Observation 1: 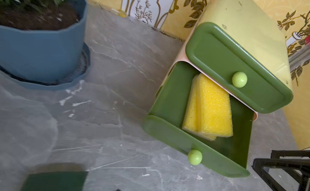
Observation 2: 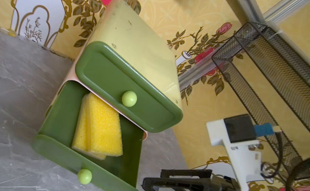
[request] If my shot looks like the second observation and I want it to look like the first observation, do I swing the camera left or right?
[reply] Left.
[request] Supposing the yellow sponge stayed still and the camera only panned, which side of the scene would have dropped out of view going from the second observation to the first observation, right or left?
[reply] Right.
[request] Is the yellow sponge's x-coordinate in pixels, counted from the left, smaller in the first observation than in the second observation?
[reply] No.
